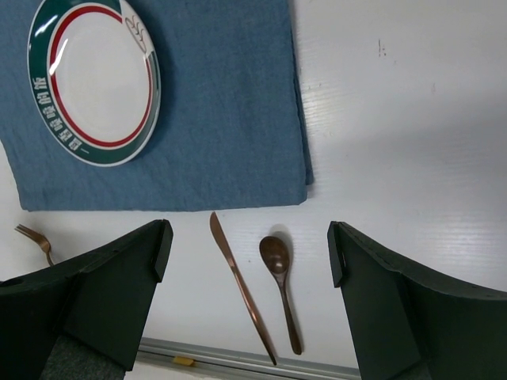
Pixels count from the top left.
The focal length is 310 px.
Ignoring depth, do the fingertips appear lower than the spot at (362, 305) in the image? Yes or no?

No.

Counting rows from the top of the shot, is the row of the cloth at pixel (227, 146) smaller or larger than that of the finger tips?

The row number is smaller for the cloth at pixel (227, 146).

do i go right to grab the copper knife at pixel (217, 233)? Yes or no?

No.

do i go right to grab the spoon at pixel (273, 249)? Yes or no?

Yes.

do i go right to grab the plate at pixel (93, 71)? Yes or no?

No.

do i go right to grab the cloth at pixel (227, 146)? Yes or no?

No.

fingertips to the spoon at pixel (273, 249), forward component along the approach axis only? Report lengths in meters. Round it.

0.08 meters in the pointing direction.

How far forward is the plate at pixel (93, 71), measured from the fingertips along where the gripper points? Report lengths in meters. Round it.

About 0.26 meters, forward only.

